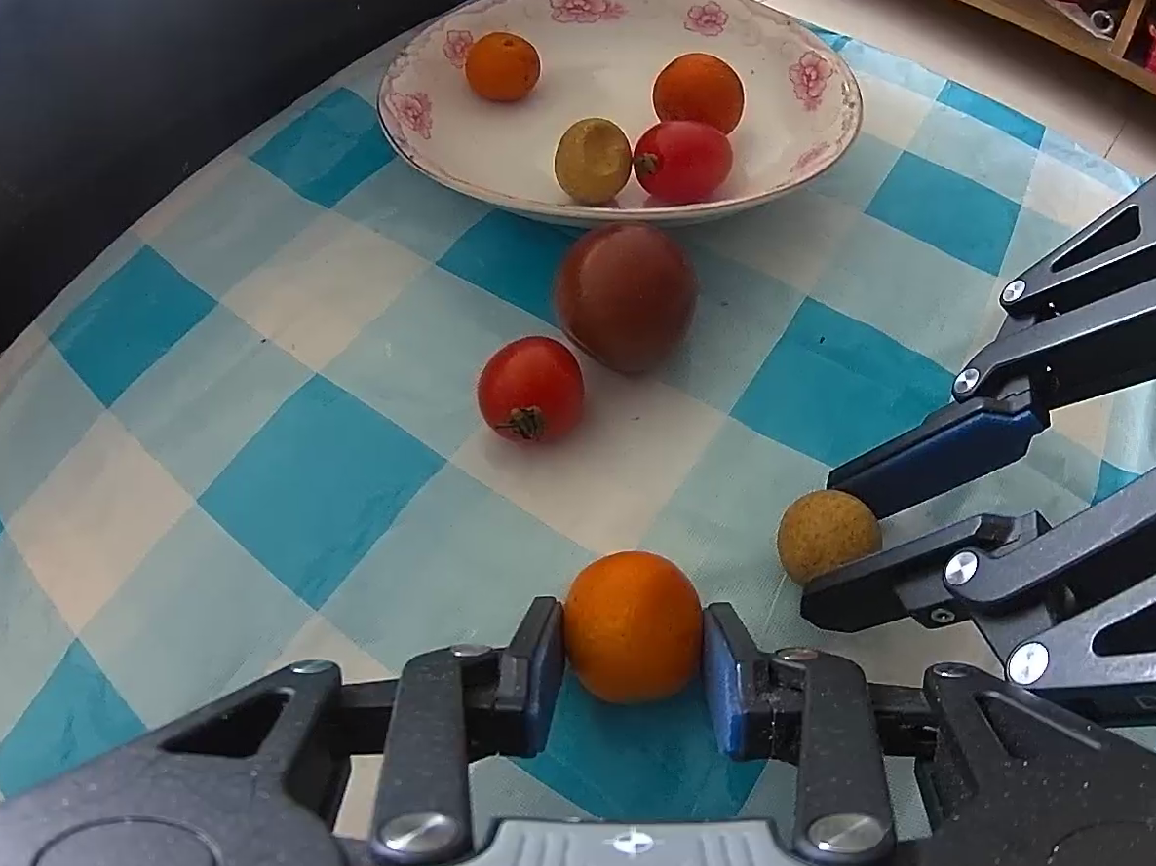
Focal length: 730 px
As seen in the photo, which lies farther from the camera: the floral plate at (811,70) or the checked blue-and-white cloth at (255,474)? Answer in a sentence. When the floral plate at (811,70) and the checked blue-and-white cloth at (255,474) are compared by camera distance, the farther is the floral plate.
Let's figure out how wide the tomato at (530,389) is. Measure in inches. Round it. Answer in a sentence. For the tomato at (530,389), the width is 1 inch.
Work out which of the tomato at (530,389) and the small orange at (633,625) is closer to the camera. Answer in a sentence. When the tomato at (530,389) and the small orange at (633,625) are compared by distance to the camera, the closer is the small orange.
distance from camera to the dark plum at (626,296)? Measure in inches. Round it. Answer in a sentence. Along the camera's viewing axis, the dark plum at (626,296) is 7 inches out.
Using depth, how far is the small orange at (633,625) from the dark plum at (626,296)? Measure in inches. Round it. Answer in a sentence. The real-world distance between the small orange at (633,625) and the dark plum at (626,296) is approximately 3 inches.
